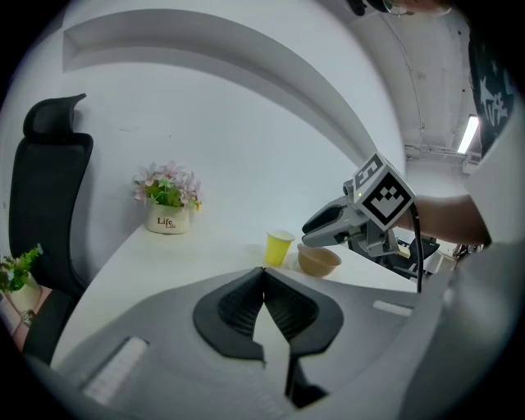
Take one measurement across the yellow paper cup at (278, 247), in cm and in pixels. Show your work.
Real span ≈ 5.2 cm
Opposite edges: (266, 247), (288, 248)
Apparent span = √((288 - 266)² + (248 - 247)²) = 22 px
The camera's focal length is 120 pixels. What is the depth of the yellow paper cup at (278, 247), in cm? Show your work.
Depth = focal length · real span / apparent span = 120 · 5.2 / 22 = 28.4 cm
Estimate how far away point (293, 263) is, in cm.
30.0
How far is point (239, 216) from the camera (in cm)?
51.4
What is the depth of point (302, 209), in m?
0.680
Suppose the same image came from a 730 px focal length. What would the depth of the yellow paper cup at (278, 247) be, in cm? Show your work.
Depth = focal length · real span / apparent span = 730 · 5.2 / 22 = 172.5 cm
